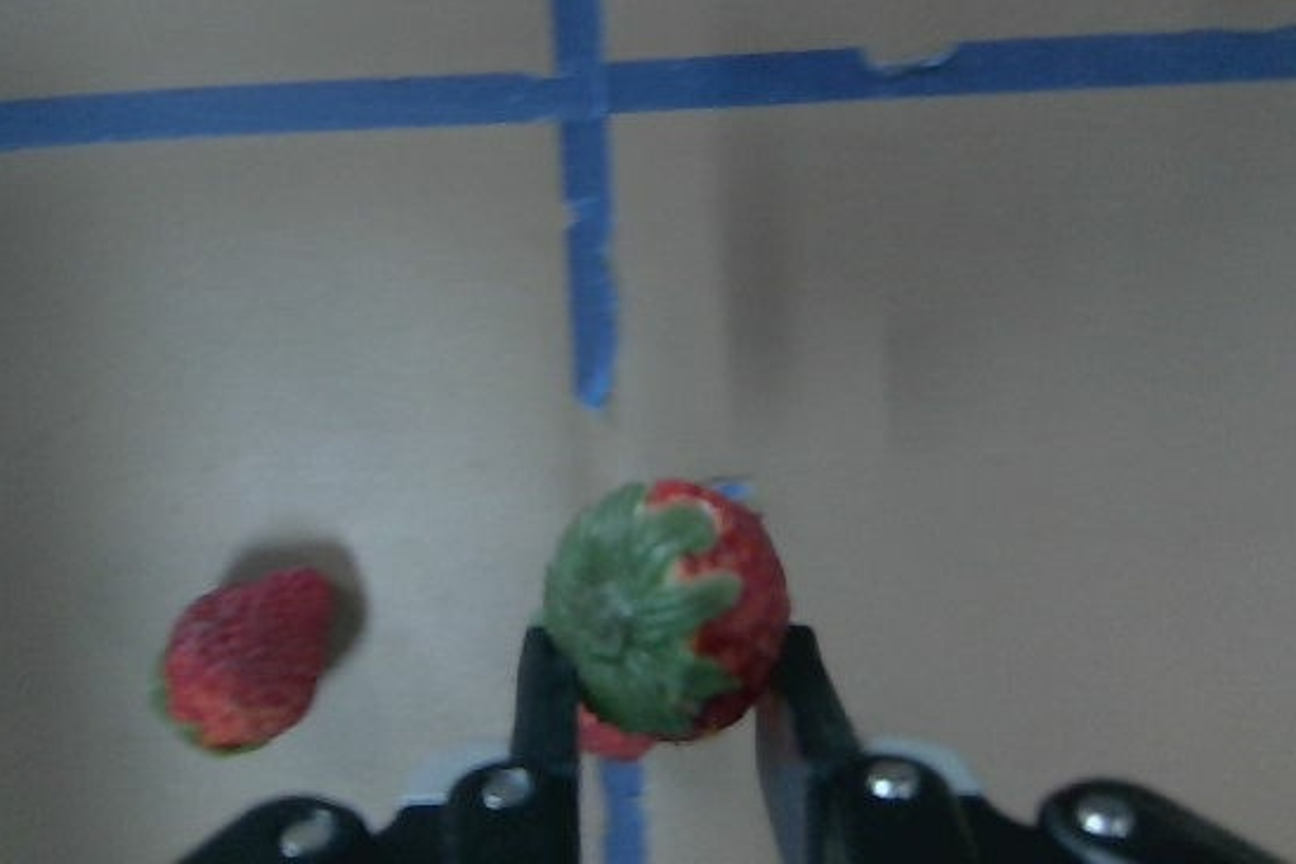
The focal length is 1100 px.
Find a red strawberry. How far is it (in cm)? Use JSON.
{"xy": [246, 650], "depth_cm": 21.2}
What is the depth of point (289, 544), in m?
0.227
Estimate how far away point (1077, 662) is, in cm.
20.9
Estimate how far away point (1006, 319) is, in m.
0.202
